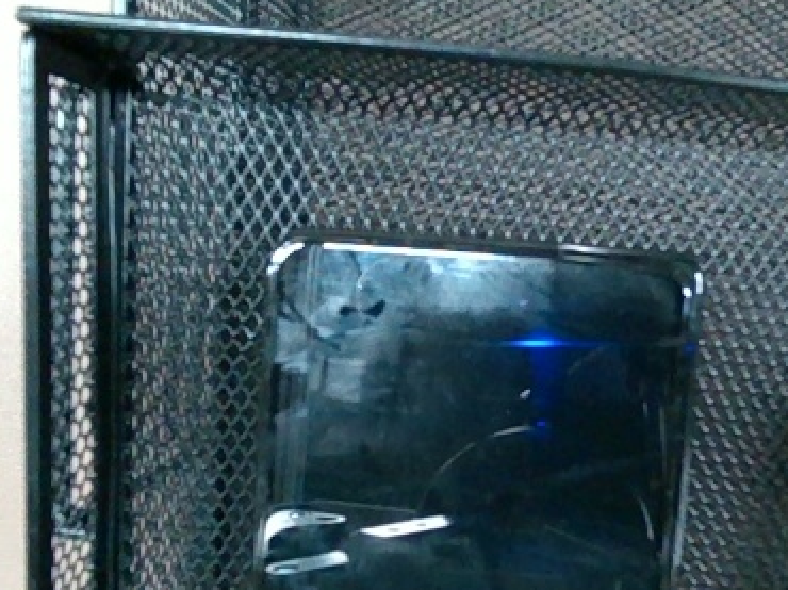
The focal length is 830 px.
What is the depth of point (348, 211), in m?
0.18
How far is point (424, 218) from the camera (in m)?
0.20
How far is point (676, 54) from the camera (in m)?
0.28
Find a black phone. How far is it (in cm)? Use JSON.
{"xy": [475, 412], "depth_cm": 13.1}
